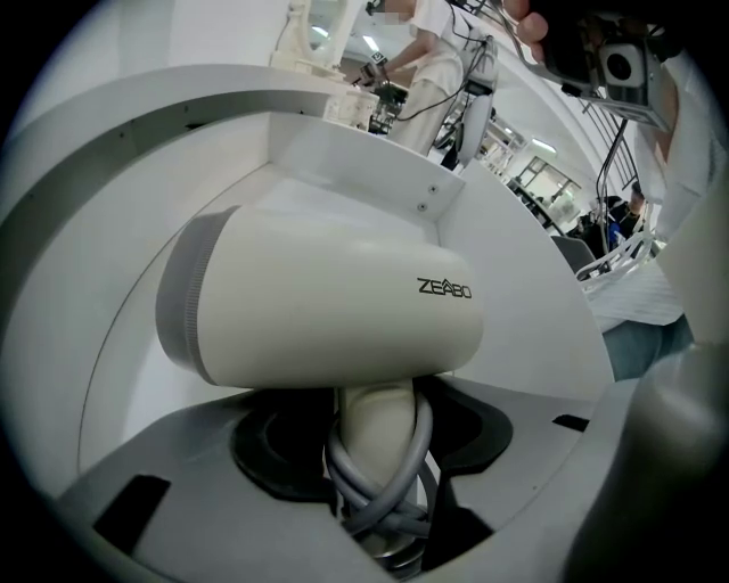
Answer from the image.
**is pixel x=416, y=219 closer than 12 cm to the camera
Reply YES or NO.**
NO

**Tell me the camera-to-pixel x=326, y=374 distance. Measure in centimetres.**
5.8 cm

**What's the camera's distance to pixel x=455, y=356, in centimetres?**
7.4 cm

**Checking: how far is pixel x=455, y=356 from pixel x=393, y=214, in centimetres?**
21.1 cm

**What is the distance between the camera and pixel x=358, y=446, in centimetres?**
6.0 cm

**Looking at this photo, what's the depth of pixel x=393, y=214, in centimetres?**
23.2 cm

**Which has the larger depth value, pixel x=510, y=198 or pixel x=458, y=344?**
pixel x=510, y=198

